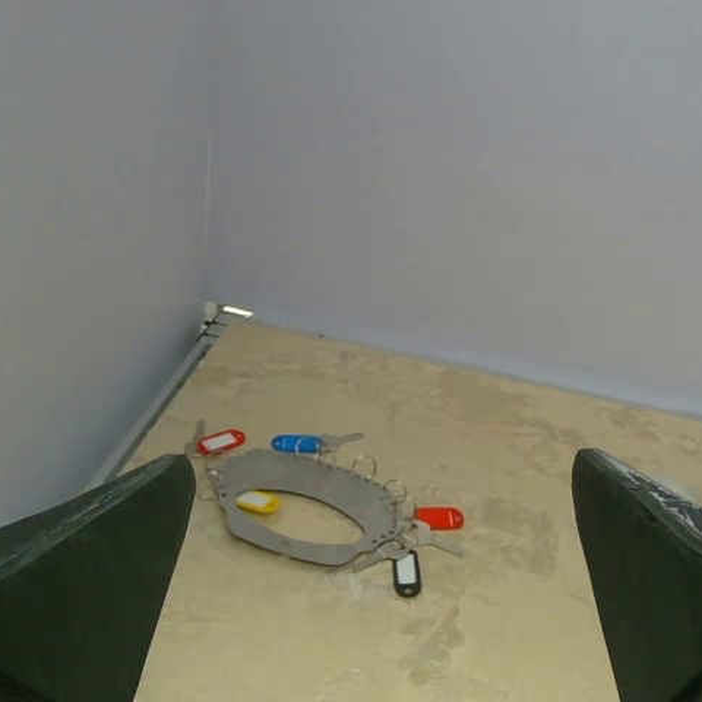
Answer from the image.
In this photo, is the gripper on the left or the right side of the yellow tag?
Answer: right
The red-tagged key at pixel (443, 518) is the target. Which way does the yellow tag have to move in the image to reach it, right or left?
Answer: right
